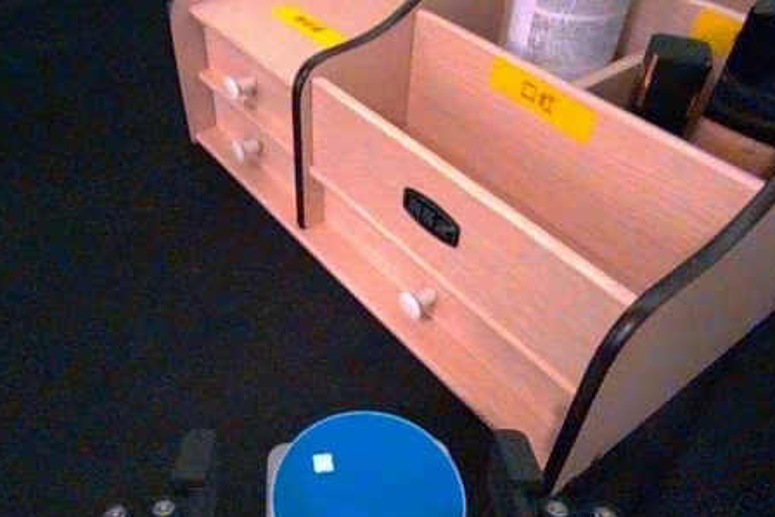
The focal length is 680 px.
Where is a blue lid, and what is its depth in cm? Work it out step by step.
Location: (367, 490)
Edge pixels: (274, 500), (464, 500)
Apparent size = 464 - 274 = 190 px
Actual size ≈ 5.1 cm
Depth = focal length · actual size / apparent size = 680 · 5.1 / 190 = 18.3 cm
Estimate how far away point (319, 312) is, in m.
0.31
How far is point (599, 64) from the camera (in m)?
0.27
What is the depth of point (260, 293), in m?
0.32
